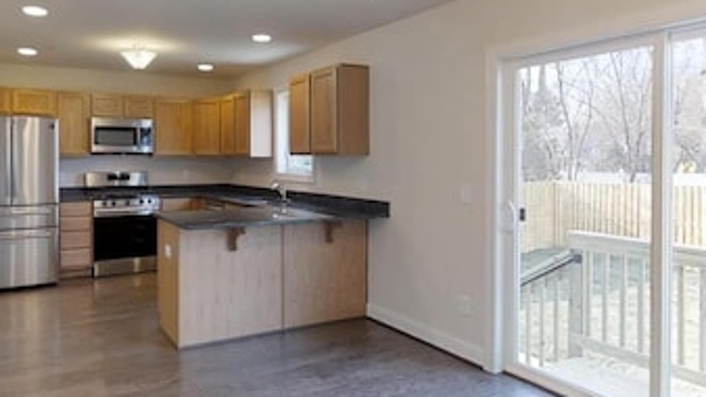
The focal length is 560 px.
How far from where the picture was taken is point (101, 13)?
393cm

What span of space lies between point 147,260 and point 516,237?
4.41 metres

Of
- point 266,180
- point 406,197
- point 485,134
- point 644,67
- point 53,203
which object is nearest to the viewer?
point 644,67

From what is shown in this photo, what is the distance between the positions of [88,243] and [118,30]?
2.69 meters

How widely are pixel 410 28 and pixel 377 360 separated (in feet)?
8.00

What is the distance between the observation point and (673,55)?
2.88 m

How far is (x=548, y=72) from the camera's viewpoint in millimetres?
3486

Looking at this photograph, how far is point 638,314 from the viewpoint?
323 cm

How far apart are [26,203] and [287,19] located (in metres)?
3.36

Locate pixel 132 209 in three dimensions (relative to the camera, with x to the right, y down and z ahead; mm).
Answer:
(-2592, 126, 6323)

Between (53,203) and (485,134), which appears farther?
(53,203)

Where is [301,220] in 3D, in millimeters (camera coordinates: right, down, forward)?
(-415, 160, 4342)

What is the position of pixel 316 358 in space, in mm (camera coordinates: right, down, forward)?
(-268, 1077, 3884)

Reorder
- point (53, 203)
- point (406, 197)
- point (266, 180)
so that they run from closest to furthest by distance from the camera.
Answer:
point (406, 197)
point (53, 203)
point (266, 180)

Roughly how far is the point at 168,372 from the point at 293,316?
123cm

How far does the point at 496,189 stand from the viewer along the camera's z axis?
3653 millimetres

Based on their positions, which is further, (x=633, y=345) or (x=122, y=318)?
(x=122, y=318)

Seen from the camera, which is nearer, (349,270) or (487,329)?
(487,329)

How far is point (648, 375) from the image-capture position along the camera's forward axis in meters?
3.14

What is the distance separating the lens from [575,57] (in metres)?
3.31

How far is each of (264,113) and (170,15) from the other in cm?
238

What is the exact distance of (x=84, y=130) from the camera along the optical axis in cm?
621

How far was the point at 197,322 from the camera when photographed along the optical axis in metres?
4.02
